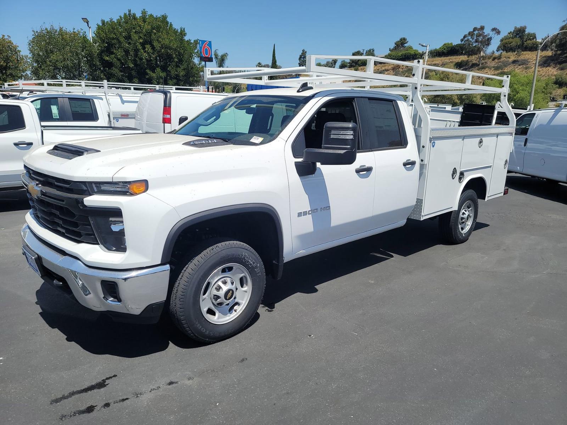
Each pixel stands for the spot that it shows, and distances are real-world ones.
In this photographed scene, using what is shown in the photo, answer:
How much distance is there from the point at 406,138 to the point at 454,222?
1.82 metres

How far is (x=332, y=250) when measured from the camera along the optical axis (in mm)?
5984

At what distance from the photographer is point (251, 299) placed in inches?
140

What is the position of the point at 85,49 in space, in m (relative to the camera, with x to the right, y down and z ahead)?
(-15.20, -12.56, 32.50)

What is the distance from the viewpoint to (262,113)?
13.8ft

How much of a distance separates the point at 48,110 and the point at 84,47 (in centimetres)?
2728

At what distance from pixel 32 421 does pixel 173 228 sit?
143cm

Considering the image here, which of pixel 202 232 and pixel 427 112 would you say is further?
pixel 427 112

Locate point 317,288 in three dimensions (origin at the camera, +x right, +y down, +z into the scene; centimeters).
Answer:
(38, 84, 468)

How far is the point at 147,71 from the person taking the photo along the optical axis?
3216 centimetres

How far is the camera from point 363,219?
4.45 metres

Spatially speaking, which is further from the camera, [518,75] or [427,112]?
[518,75]

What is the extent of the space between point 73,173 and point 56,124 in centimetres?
747

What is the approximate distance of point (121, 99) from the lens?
12758 mm

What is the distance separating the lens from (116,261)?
2.79 metres

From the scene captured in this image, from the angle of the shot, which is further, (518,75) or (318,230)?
(518,75)

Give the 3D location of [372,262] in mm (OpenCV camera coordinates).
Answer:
(1162, 652, 5527)

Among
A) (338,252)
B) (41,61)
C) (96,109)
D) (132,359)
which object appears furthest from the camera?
(41,61)

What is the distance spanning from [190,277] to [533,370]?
2712 mm

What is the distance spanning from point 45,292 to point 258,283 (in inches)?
92.9

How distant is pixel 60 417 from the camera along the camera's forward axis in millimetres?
2611

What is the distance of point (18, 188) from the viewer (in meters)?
7.28

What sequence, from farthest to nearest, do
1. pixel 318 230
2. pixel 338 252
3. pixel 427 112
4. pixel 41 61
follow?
pixel 41 61
pixel 338 252
pixel 427 112
pixel 318 230
